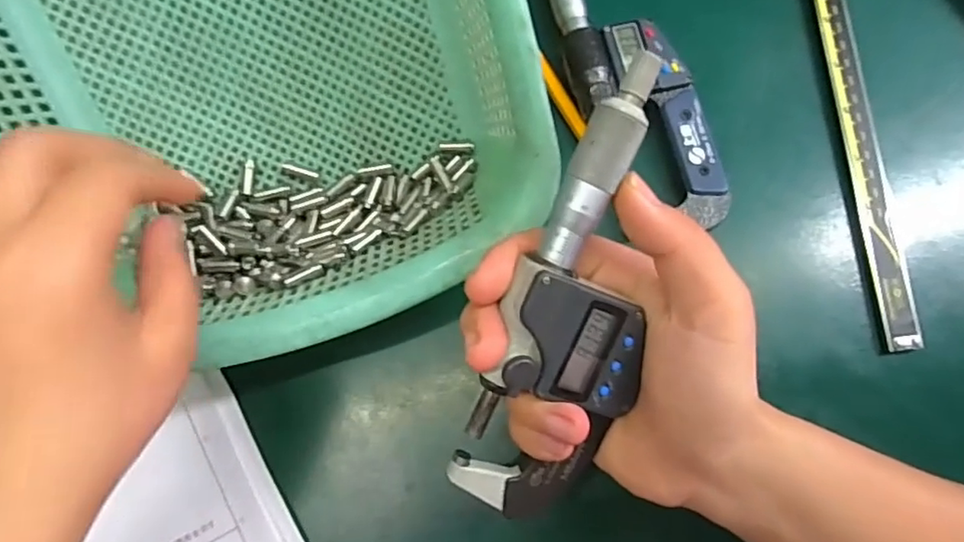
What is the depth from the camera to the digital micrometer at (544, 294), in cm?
20.3
